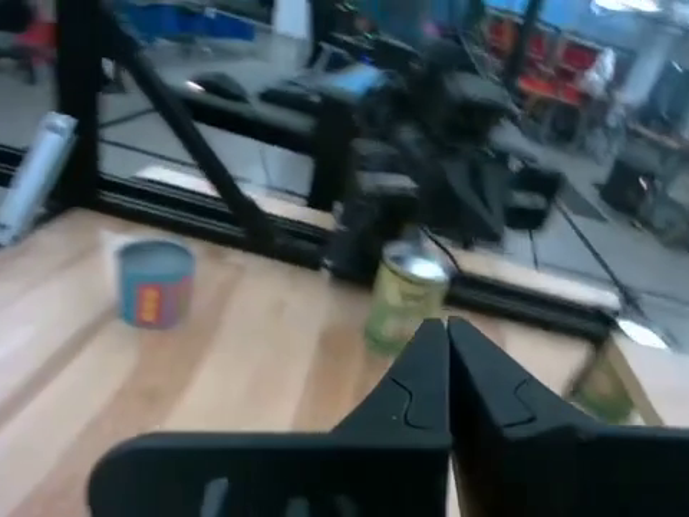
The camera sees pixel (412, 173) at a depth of 0.371 m.
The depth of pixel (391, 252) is 0.451 m.
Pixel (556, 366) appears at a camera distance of 0.516 m.
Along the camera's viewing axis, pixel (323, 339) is 0.477 m out.
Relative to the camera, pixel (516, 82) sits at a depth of 1.219 m.
